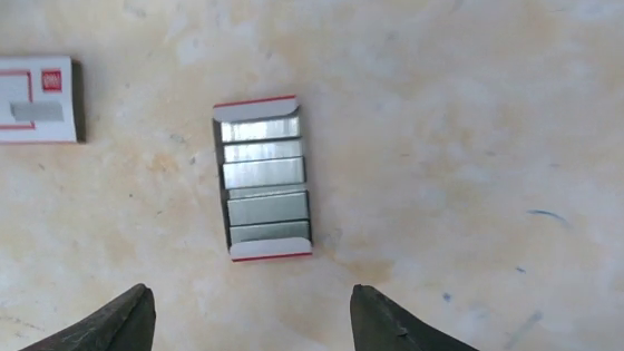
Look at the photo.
pointing line of jaws within 0.04 m of the red label
Answer yes or no.
no
The white box at (9,103) left of the gripper? Answer yes or no.
yes
How far must the jaws travel forward to reach the level of the white box at (9,103)?
about 0.111 m
how much further does the gripper need to advance to be level with the red label
about 0.117 m
